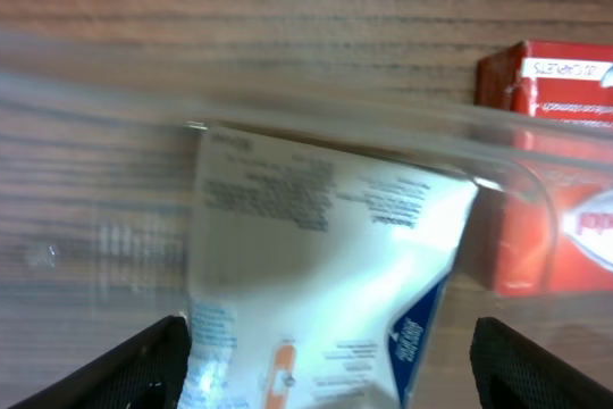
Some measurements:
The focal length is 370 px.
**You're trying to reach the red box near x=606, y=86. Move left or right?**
right

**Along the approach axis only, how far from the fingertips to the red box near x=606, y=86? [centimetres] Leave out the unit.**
5.5

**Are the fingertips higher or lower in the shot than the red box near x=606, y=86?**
lower

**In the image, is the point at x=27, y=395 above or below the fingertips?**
below

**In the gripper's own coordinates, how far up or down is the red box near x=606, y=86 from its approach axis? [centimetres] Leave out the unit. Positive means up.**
5.6

